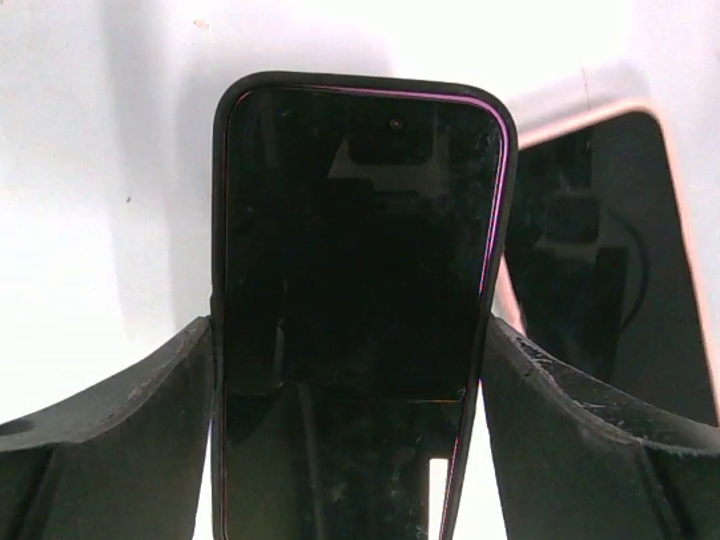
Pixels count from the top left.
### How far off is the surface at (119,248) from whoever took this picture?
It's roughly 0.174 meters from the lens.

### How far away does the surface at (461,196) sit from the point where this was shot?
0.129 meters or so.

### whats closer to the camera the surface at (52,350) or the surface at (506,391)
That would be the surface at (506,391).

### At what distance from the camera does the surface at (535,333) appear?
0.191 meters from the camera.

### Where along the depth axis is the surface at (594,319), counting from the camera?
Looks like 0.193 meters.

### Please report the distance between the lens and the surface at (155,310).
It's 0.179 meters away.

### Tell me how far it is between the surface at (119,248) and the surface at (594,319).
About 0.171 meters.

